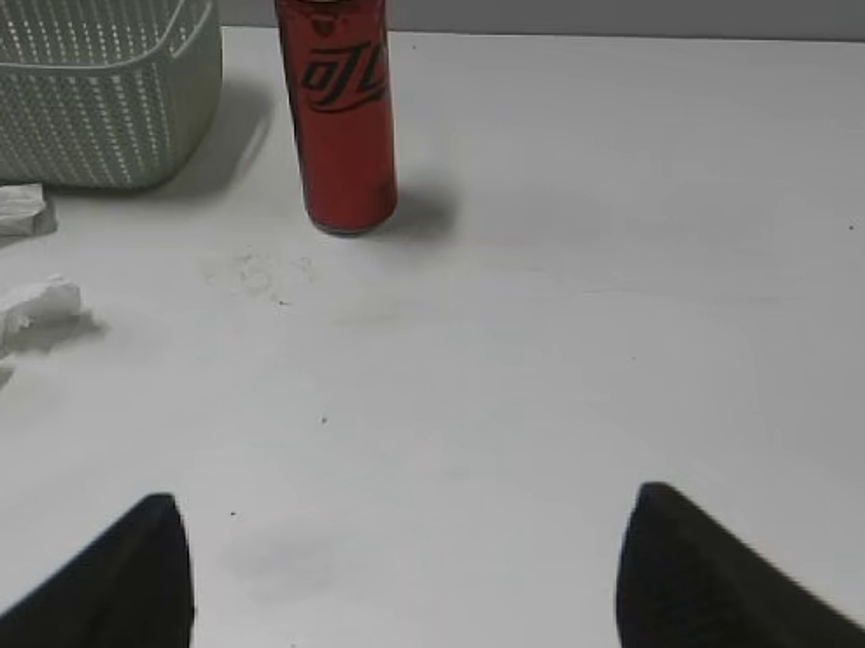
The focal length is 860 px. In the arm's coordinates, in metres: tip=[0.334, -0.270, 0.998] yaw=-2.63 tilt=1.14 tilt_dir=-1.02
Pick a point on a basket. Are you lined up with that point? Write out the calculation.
Basket: at (48, 81)
Going straight down, the gripper lands: below the picture
Offset right in the picture ≈ -0.203 m
Offset up in the picture ≈ 0.378 m
Picture right, in the arm's axes = (cos(yaw), sin(yaw)) = (cos(-2.63), sin(-2.63)) = (-0.872, -0.490)
Picture up, in the arm's axes = (-sin(yaw), cos(yaw)) = (0.490, -0.872)
Move = offset right · picture right + offset up · picture up = -0.203 · (-0.872, -0.490) + 0.378 · (0.490, -0.872) = (0.362, -0.230) m
Goal = tip + move = (0.334, -0.270) + (0.362, -0.230) = (0.696, -0.500) m
Length of the move = √(0.362² + (-0.230)²) = 0.429 m
Lined up (within 0.02 m)? 0.429 ≥ 0.02, so no
